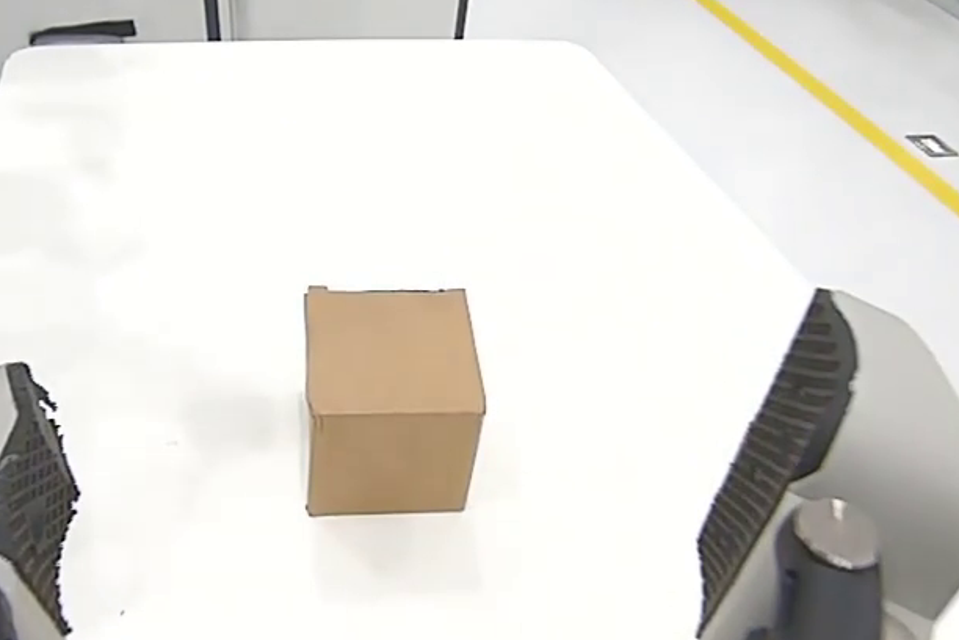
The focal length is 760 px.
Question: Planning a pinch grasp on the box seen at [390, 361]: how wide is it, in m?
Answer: ~0.079 m

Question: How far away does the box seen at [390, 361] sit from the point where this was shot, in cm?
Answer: ~35.1 cm

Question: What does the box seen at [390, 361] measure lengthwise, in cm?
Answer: ~11.0 cm

